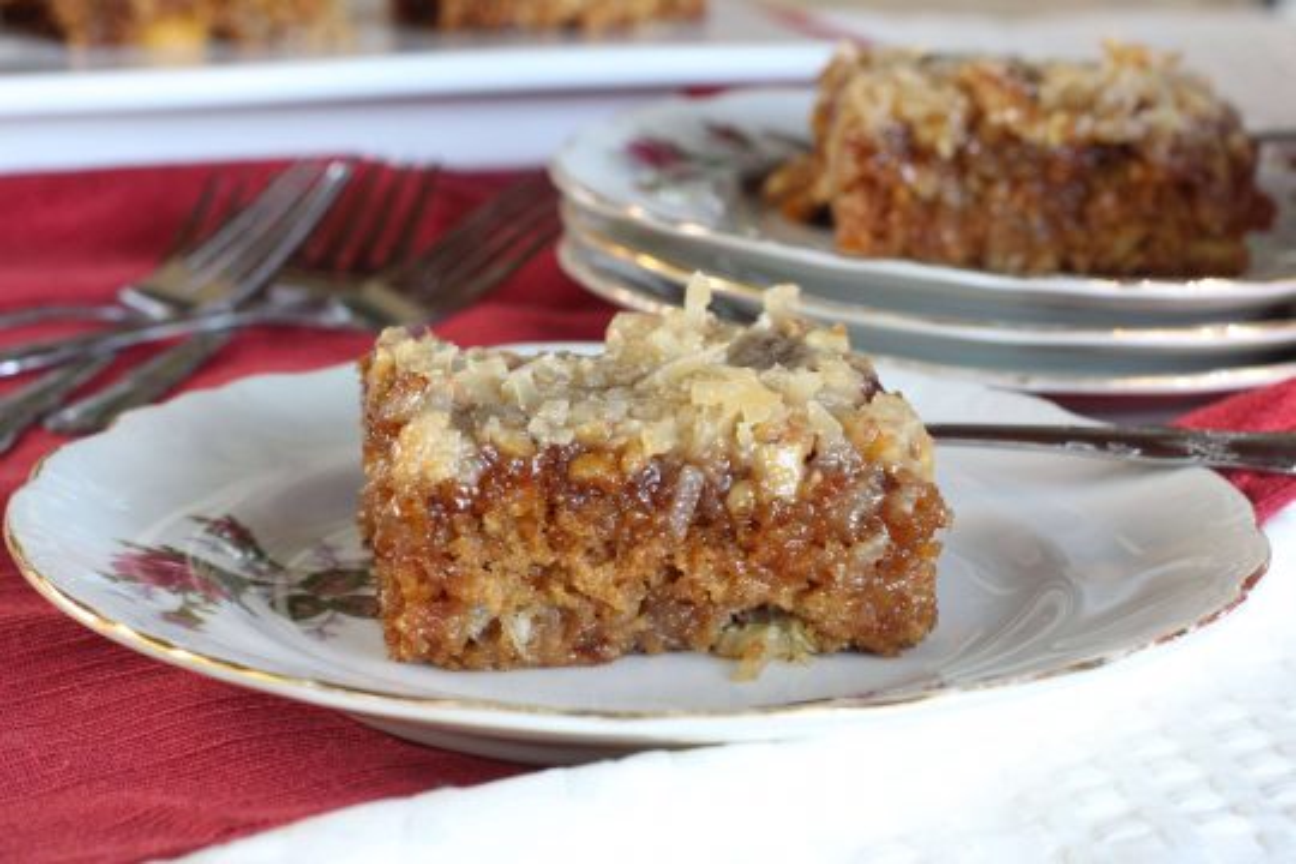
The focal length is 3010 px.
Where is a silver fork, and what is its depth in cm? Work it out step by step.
Position in the image: (310, 265)
Endpoints: (66, 433), (435, 178)
Size in pixels = sqrt((435 - 66)**2 + (433 - 178)**2) = 449 px
True size ~ 8.5 cm
Distance = focal length * true size / size in pixels = 3010 * 8.5 / 449 = 57.0 cm
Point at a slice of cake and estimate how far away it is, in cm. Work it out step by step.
Position in the image: (644, 495)
Endpoints: (366, 495), (942, 505)
Size in pixels = sqrt((942 - 366)**2 + (505 - 495)**2) = 576 px
True size ~ 7.0 cm
Distance = focal length * true size / size in pixels = 3010 * 7.0 / 576 = 36.6 cm
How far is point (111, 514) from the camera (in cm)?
38.8
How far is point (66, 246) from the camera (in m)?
0.60
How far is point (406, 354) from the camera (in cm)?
37.5
